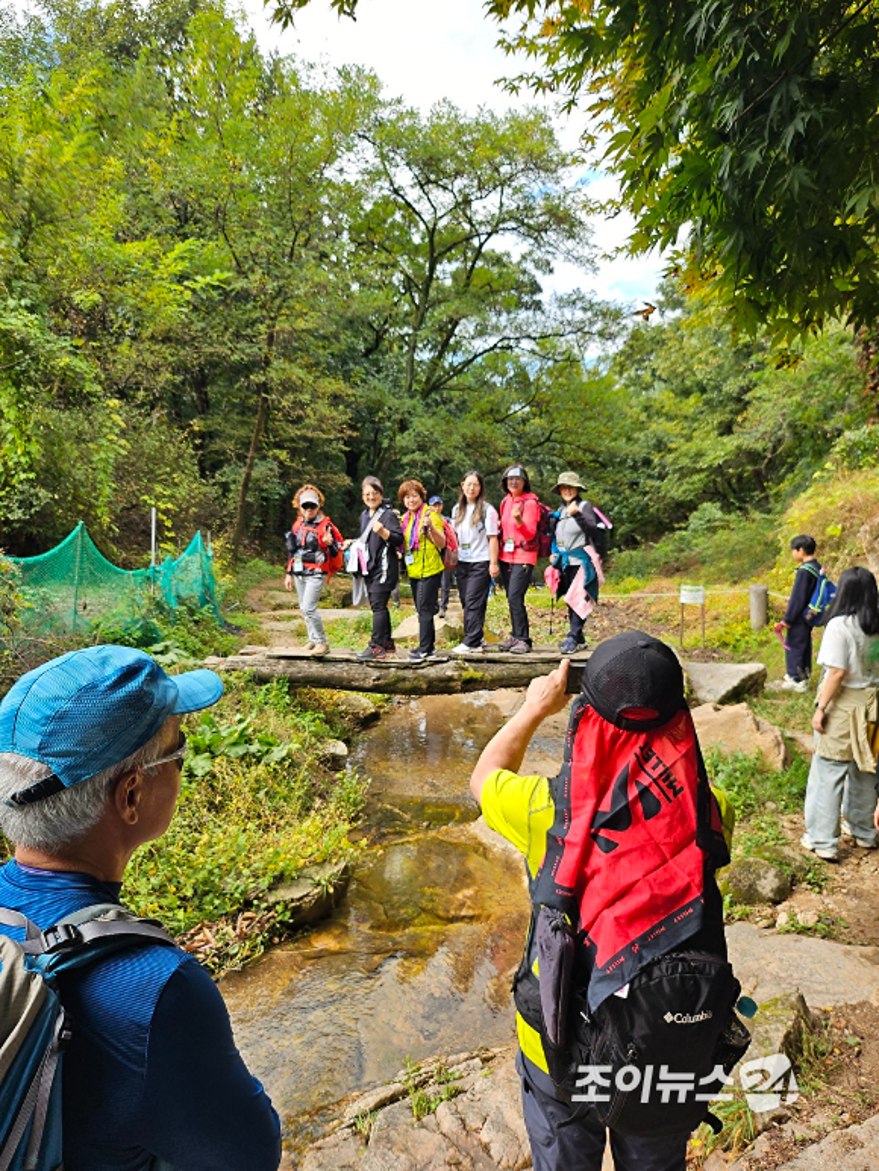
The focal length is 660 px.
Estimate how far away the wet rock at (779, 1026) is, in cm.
268.8
